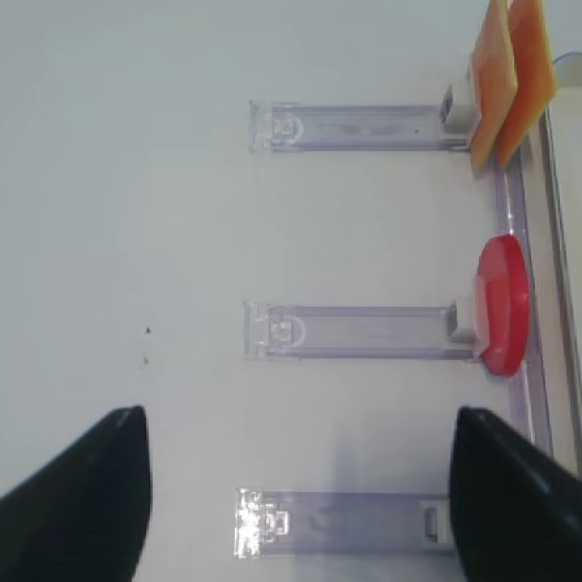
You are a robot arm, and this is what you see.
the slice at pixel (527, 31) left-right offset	Right by 5.5 in.
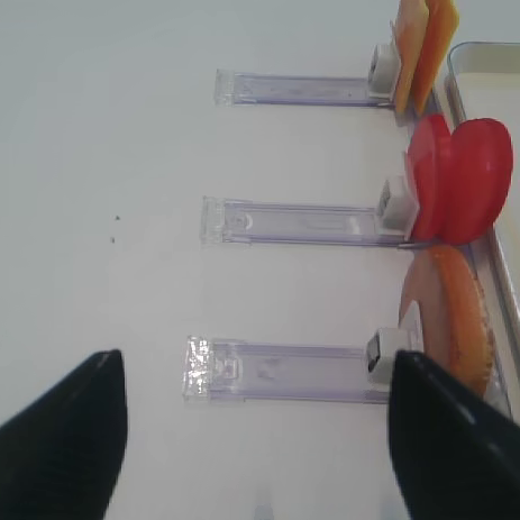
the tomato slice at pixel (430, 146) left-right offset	Right by 4.3 in.
